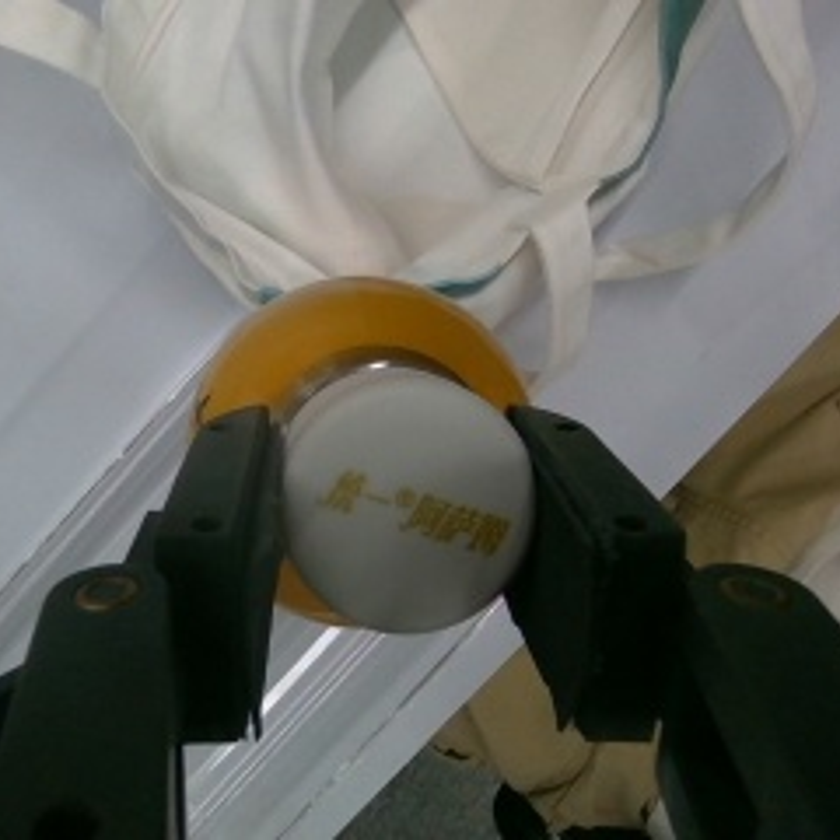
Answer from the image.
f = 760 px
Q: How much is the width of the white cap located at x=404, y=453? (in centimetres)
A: 2.8 centimetres
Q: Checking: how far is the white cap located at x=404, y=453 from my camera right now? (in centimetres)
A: 8.8 centimetres
